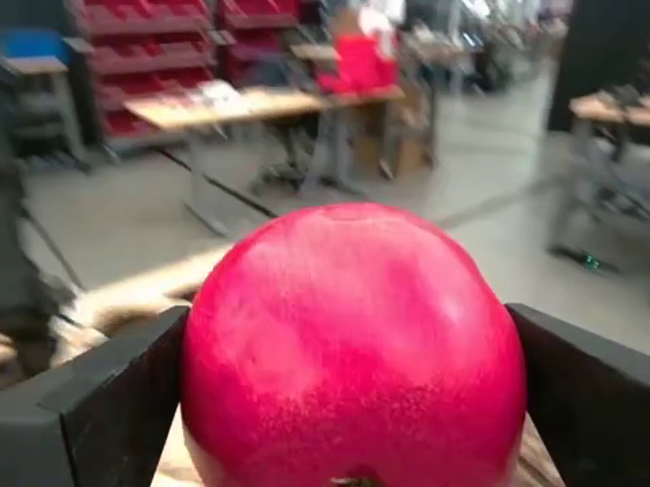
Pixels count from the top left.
The gripper tips — how far from the red fruit at pixel (356, 380) in cm? Round it. Spell it out.
three centimetres

